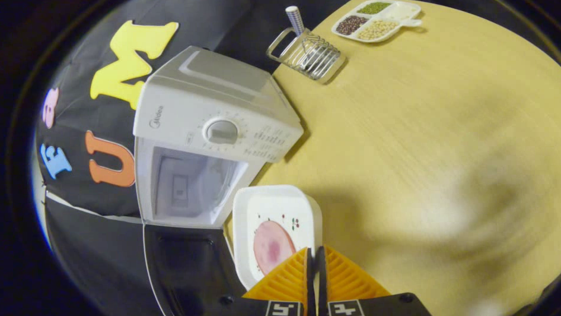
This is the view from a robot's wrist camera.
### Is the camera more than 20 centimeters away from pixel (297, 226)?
no

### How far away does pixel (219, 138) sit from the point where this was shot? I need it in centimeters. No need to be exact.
21 centimeters or so.

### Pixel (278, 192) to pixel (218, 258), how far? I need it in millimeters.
Looks like 376 millimeters.

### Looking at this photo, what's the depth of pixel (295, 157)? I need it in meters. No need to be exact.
Roughly 0.30 meters.

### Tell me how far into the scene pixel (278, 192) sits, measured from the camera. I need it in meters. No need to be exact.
It's about 0.18 meters away.

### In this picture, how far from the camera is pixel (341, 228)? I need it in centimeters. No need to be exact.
Somewhere near 19 centimeters.

